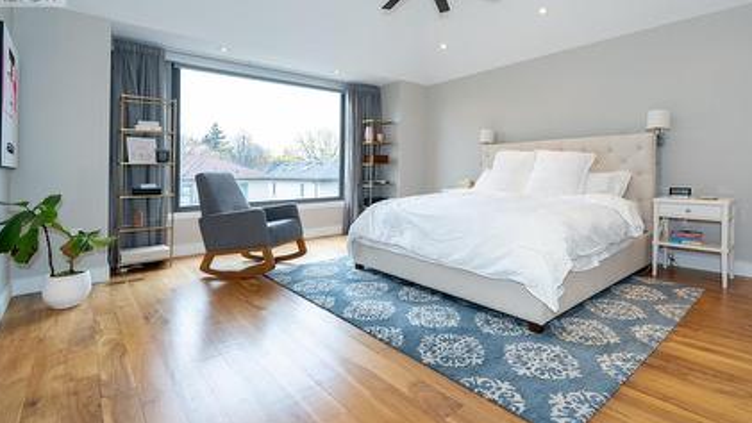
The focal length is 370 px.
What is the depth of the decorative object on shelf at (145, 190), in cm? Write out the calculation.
Edge pixels: (131, 189), (162, 189)
True size ≈ 30.9 cm
Apparent size = 162 − 131 = 31 px
Depth = focal length × true size ÷ apparent size = 370 × 30.9 ÷ 31 = 368.8 cm
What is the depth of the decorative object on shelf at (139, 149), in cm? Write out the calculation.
Edge pixels: (126, 147), (157, 147)
True size ≈ 31.0 cm
Apparent size = 157 − 126 = 31 px
Depth = focal length × true size ÷ apparent size = 370 × 31.0 ÷ 31 = 370.0 cm
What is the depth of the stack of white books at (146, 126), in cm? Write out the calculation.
Edge pixels: (134, 126), (162, 128)
True size ≈ 28.4 cm
Apparent size = √((162 − 134)² + (128 − 126)²) = 28 px
Depth = focal length × true size ÷ apparent size = 370 × 28.4 ÷ 28 = 375.3 cm
